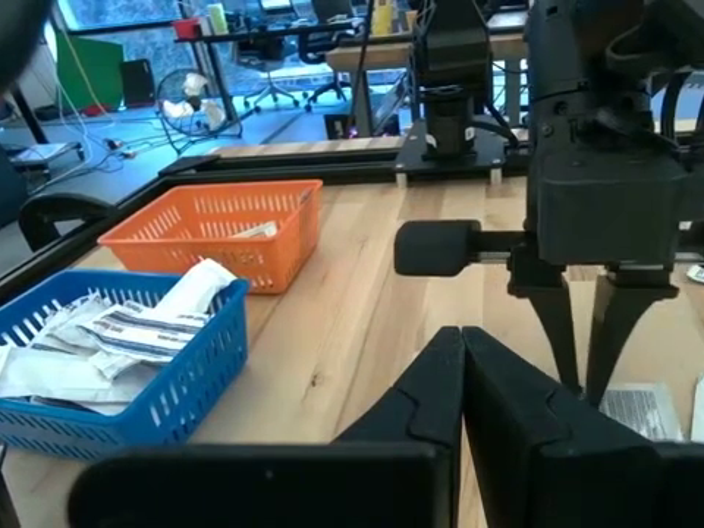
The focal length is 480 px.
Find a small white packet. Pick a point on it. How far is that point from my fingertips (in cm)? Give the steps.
Where the fingertips would meet: at (464, 351), depth ≈ 11.0 cm
Small white packet: at (189, 298), depth ≈ 29.0 cm
Forward = object depth − fingertip depth = 29.0 − 11.0 = 18.0 cm
Right of the fingertips ≈ -15.1 cm
Down from the fingertips ≈ -0.1 cm
Distance = √(forward² + right² + down²) = √(18.0² + (-15.1)² + (-0.1)²) = 23.5 cm
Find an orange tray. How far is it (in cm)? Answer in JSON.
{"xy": [258, 258], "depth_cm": 36.3}
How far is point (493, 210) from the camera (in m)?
0.486
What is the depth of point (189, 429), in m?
0.267
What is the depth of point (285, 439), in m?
0.262
